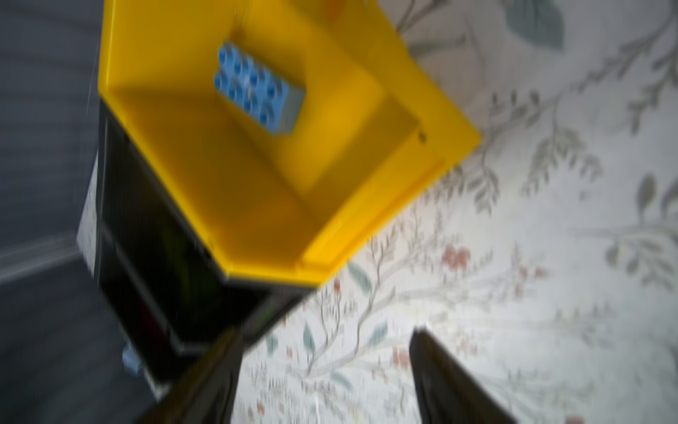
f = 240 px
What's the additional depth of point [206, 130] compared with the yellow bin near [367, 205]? 5.3 cm
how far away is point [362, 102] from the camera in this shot 14.5 cm
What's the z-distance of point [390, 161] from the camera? 10.5 cm
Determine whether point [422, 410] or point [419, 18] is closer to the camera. Point [422, 410]
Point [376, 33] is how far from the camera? 6.6 cm
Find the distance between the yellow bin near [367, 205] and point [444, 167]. 3.8 cm
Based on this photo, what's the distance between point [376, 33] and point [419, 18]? 7.8 cm
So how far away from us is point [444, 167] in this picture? 10.4 cm
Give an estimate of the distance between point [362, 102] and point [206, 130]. 11.3 cm
